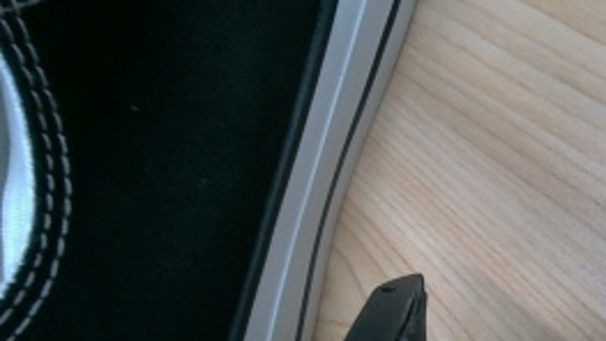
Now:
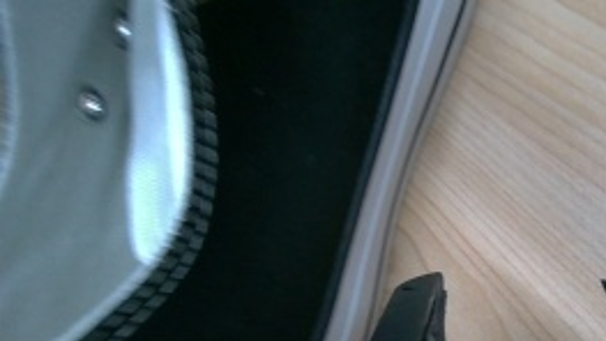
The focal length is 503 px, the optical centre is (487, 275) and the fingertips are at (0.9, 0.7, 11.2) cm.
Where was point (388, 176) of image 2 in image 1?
[307, 197]
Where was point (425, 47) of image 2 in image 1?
[349, 47]
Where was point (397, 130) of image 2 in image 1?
[317, 143]
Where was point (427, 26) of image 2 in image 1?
[351, 24]
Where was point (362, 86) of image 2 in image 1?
[268, 95]
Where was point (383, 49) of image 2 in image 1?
[293, 52]
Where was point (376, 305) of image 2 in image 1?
[303, 336]
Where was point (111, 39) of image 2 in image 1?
out of view
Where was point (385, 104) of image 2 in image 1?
[300, 115]
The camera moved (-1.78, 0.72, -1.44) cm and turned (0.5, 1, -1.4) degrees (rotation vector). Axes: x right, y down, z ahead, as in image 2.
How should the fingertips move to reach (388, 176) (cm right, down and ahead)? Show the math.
Match in image 1: (307, 197)
Lens distortion: small
Corrected for the turn = (307, 197) rotated by (-0.5, -1, 1.4) degrees = (299, 197)
Parallax in x = 299 − 388 = -89 px
Pixels from centre = 299 − 487 = -188 px
Depth = (focal length × move right − pixels from centre × move ahead) / parallax = (503 × (-1.78) − (-188) × (-1.44)) / (-89) = (-895.34 − 270.72) / (-89) = -1166.06 / (-89) = 13.1 cm
Right of the camera = (x − centre x) × depth / focal length = (388 − 487) × 13.1 / 503 = -2.6 cm
Down from the camera = (y − centre y) × depth / focal length = (176 − 275) × 13.1 / 503 = -2.6 cm
From the fingertips = (right, down, depth) − fingertips = (-2.6, -2.6, 13.1) − (0.9, 0.7, 11.2) = (-3.5, -3.3, 1.9) cm
If I closed now, would that point be between the fingertips? no
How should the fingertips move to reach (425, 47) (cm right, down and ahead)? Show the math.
Match in image 1: (349, 47)
Lens distortion: small
Corrected for the turn = (349, 47) rotated by (-0.5, -1, 1.4) degrees = (346, 48)
Parallax in x = 346 − 425 = -79 px
Pixels from centre = 346 − 487 = -141 px
Depth = (focal length × move right − pixels from centre × move ahead) / parallax = (503 × (-1.78) − (-141) × (-1.44)) / (-79) = (-895.34 − 203.04) / (-79) = -1098.38 / (-79) = 13.9 cm
Right of the camera = (x − centre x) × depth / focal length = (425 − 487) × 13.9 / 503 = -1.7 cm
Down from the camera = (y − centre y) × depth / focal length = (47 − 275) × 13.9 / 503 = -6.3 cm
From the fingertips = (right, down, depth) − fingertips = (-1.7, -6.3, 13.9) − (0.9, 0.7, 11.2) = (-2.6, -7.0, 2.7) cm
If I closed now, would that point be between the fingertips? no
